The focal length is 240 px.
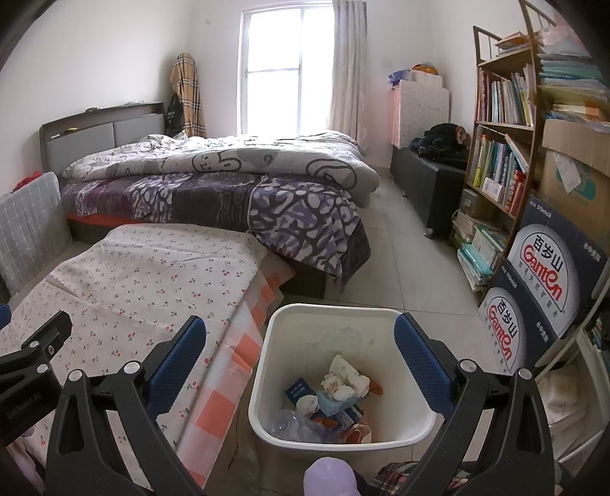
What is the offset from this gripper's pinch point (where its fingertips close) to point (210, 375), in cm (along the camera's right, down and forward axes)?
(-11.5, 11.8, 12.5)

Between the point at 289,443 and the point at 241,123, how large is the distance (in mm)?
2976

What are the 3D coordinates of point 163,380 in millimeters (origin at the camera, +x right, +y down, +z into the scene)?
(-48, 45, 64)

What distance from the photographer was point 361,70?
71.46 inches

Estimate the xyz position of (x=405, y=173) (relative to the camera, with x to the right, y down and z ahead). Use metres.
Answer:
(0.821, -0.619, 1.642)

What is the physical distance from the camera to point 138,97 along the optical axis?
1584 millimetres

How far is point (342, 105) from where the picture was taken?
6.775 feet

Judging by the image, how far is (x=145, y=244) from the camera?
1.633 feet

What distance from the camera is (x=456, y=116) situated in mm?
1358

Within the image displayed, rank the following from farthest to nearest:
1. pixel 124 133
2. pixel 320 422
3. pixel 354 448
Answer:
pixel 124 133, pixel 320 422, pixel 354 448

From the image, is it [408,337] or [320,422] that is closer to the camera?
[408,337]

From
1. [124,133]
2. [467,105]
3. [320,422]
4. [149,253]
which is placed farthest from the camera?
[124,133]

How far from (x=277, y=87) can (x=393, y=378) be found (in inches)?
112.51

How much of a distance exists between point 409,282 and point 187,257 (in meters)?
0.777

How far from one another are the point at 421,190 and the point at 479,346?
952 millimetres

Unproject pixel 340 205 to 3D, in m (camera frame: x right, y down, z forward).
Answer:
(0.101, -0.119, 0.583)

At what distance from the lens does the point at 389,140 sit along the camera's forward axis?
81.55 inches

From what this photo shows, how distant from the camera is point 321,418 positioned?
0.357m

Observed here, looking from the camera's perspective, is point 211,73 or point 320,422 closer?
point 320,422

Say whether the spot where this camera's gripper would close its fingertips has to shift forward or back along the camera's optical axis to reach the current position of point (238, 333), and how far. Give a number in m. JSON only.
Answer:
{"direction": "forward", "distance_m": 0.202}

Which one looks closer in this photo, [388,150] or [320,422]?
[320,422]

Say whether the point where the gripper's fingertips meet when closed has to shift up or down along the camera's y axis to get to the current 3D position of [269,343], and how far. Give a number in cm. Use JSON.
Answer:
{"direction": "down", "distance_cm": 8.9}

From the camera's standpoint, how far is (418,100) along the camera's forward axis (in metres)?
1.488

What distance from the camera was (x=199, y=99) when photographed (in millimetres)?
2297

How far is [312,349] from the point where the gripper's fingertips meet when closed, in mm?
313

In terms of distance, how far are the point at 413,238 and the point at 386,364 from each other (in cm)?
93.2

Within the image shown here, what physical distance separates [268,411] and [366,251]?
48.4 centimetres
